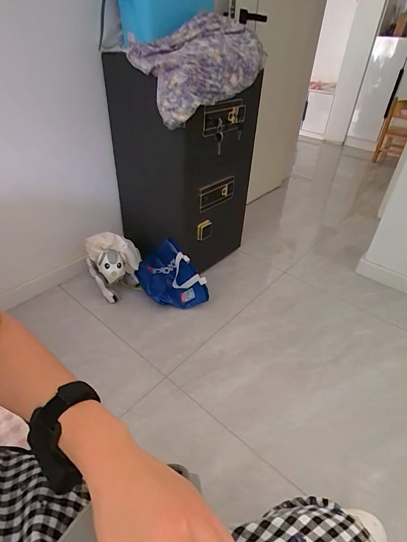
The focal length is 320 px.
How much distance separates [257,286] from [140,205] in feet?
2.220

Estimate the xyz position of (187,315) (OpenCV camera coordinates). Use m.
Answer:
(-0.065, 0.186, 1.325)

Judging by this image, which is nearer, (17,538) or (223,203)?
(17,538)

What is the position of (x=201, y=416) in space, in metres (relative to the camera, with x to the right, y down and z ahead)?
(-0.008, 0.456, 0.995)

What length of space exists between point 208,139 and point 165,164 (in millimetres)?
197

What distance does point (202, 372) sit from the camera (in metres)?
1.103

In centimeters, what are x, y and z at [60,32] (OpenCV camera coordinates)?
(-53.2, -89.2, 118.8)

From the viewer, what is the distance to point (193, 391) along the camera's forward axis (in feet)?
3.452

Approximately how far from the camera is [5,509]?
1.021ft

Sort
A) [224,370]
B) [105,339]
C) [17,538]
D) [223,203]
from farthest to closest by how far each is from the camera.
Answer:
1. [223,203]
2. [105,339]
3. [224,370]
4. [17,538]

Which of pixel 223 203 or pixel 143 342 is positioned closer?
pixel 143 342

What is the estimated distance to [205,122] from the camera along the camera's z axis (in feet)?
3.499

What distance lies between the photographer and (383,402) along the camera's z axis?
104.9 centimetres

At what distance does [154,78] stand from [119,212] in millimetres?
708

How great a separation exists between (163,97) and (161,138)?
0.681 ft

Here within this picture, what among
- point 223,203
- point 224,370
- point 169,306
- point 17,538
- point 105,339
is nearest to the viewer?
point 17,538

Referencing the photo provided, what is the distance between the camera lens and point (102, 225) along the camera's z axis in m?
1.613

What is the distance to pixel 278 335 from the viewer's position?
1.278 meters

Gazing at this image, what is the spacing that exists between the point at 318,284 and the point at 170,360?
840 mm

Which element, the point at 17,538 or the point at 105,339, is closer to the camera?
the point at 17,538

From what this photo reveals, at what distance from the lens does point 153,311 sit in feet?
4.433

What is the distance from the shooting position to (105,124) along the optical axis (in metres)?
1.317

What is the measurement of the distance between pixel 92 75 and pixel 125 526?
140.2cm
